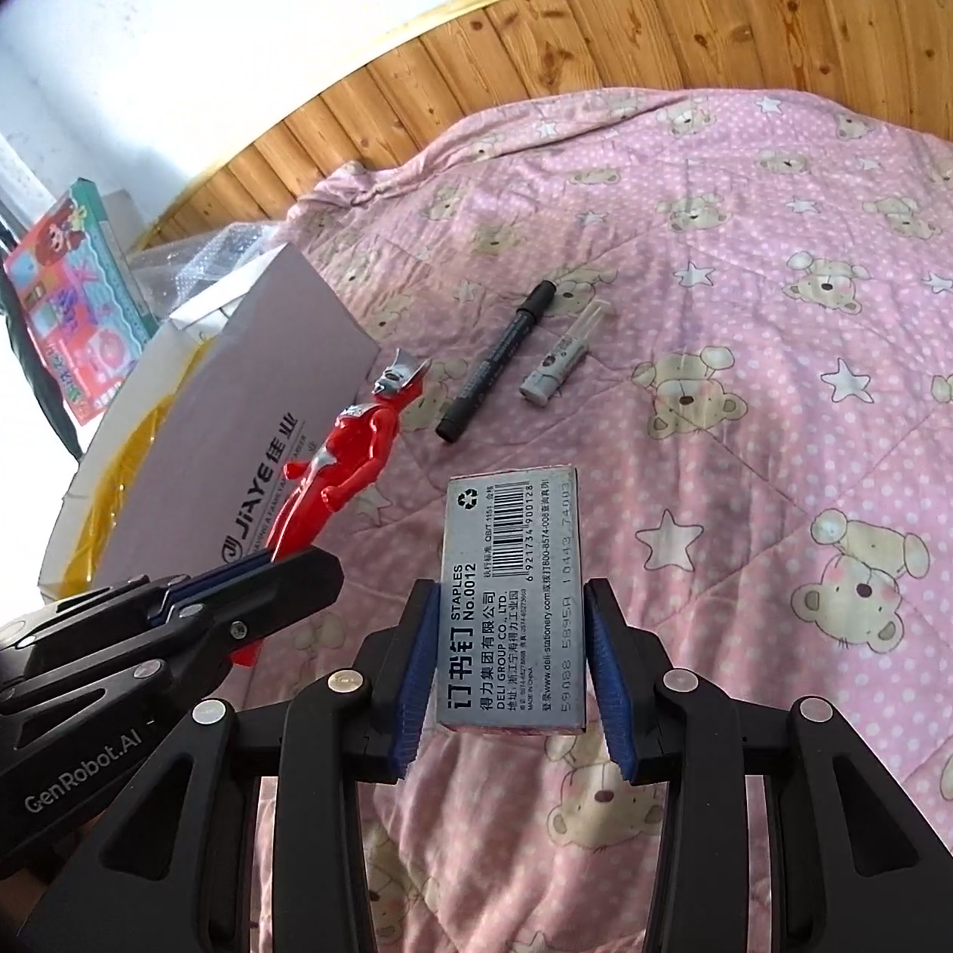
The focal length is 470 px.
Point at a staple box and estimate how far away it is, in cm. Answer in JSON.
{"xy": [511, 637], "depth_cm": 10.6}
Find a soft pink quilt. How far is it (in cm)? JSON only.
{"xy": [837, 426], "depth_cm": 17.9}
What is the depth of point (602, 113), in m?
0.391
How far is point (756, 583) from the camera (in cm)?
16.5
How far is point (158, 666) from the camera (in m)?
0.069
